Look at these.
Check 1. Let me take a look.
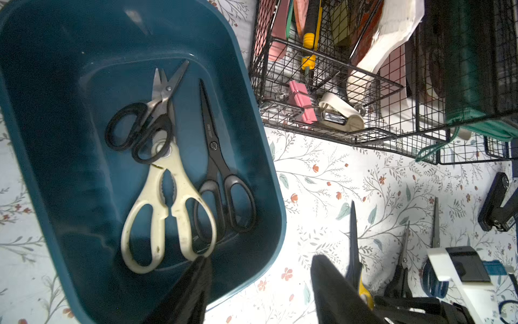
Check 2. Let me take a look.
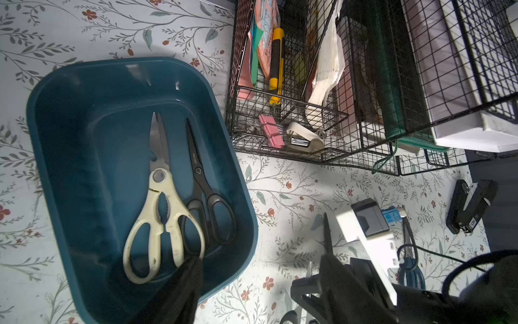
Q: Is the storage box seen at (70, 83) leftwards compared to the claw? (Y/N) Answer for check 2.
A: Y.
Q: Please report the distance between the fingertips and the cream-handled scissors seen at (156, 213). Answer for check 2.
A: 0.177 metres.
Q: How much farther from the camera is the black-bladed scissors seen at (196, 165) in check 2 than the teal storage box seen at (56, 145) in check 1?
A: 0.113 metres.
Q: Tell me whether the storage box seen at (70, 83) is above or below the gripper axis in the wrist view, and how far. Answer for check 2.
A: Up by 0.070 metres.
